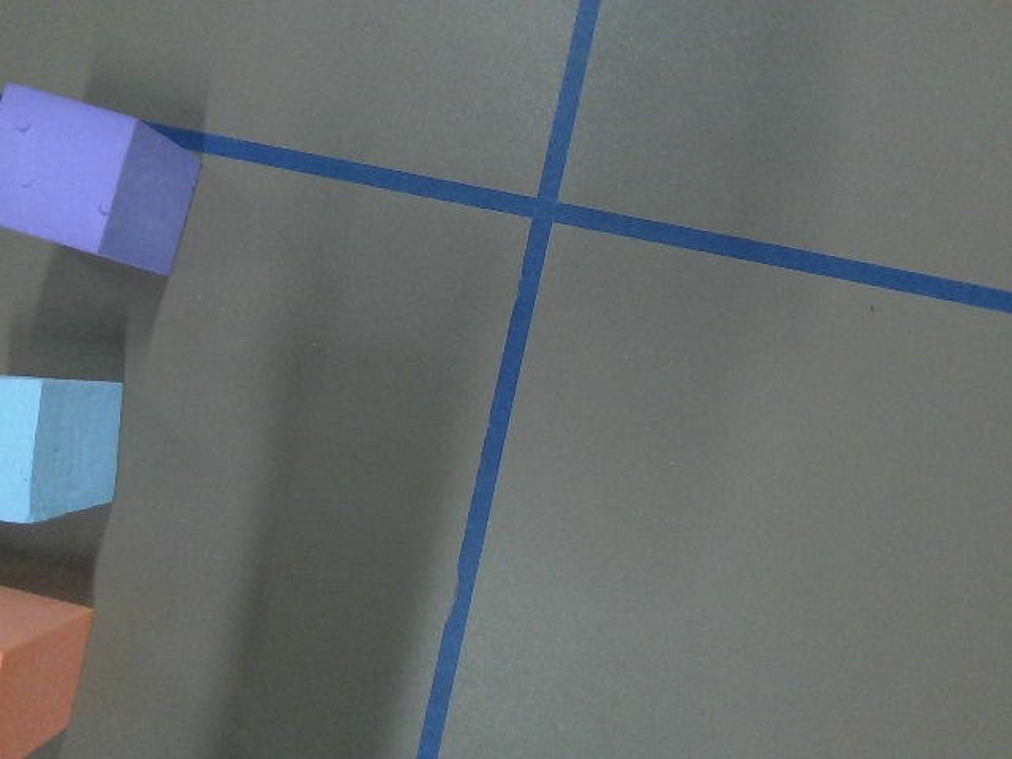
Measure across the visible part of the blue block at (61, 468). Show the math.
Real size: about 6.2 cm
Edge pixels: (61, 380), (61, 516)
Apparent size = 516 - 380 = 136 px
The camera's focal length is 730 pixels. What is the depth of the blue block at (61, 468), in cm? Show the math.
Depth = focal length * real size / apparent size = 730 * 6.2 / 136 = 33.3 cm
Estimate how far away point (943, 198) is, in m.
0.355
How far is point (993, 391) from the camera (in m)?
0.352
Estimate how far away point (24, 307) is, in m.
0.371
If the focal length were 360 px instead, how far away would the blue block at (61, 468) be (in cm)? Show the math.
Depth = focal length * real size / apparent size = 360 * 6.2 / 136 = 16.4 cm
